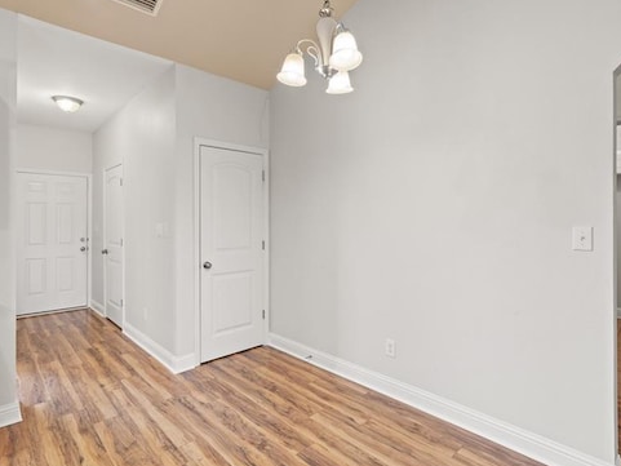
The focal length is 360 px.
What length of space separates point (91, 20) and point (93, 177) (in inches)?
133

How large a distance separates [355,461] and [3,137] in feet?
9.80

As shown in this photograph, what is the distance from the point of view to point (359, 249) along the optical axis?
2987mm

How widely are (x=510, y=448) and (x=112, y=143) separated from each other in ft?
16.8

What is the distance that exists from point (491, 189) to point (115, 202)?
169 inches

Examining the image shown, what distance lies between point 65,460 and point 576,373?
2.84m

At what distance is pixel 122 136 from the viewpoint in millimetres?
4361

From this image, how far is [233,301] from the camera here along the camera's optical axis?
361cm

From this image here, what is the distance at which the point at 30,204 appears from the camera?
4.93 metres

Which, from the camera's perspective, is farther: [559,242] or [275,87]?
[275,87]

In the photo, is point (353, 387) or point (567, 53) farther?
point (353, 387)

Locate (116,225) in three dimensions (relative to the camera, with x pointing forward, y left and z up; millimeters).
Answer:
(4531, 2453, 102)

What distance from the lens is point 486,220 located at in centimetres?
227

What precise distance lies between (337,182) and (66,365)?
9.76 ft

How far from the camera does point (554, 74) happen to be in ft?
6.51

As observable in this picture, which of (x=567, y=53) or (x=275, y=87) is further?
(x=275, y=87)

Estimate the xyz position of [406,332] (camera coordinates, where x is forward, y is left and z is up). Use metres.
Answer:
(2.71, -0.71, -0.74)

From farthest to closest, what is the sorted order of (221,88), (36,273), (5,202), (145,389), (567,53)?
(36,273)
(221,88)
(145,389)
(5,202)
(567,53)

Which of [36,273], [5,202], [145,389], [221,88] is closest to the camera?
[5,202]

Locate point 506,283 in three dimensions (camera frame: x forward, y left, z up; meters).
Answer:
(2.20, -1.19, -0.30)

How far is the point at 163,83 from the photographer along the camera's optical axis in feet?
11.1

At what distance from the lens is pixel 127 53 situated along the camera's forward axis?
299cm

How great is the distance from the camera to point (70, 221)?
17.3ft
